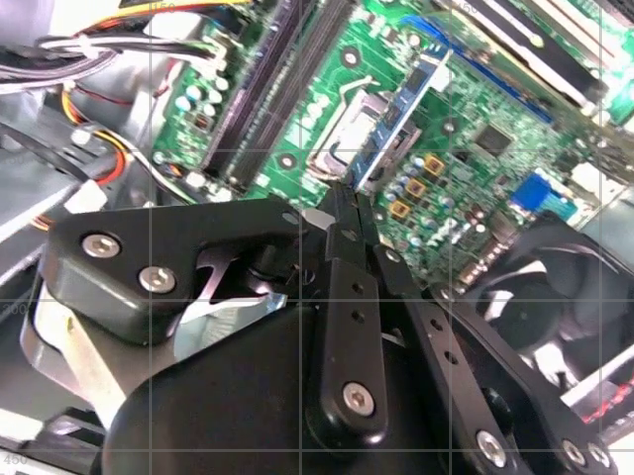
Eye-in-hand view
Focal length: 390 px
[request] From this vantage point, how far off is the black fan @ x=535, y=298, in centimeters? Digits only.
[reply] 19.7
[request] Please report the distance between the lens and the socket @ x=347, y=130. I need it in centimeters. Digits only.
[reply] 24.5
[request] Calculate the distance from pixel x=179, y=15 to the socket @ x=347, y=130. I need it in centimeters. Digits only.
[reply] 12.0
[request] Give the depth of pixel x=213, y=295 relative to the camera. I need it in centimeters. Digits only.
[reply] 10.5
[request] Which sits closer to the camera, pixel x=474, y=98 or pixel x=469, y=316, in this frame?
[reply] pixel x=469, y=316
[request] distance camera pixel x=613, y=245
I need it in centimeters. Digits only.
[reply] 20.7
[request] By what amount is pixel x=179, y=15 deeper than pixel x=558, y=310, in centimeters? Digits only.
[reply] 4.6
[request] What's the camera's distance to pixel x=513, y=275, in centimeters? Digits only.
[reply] 22.6
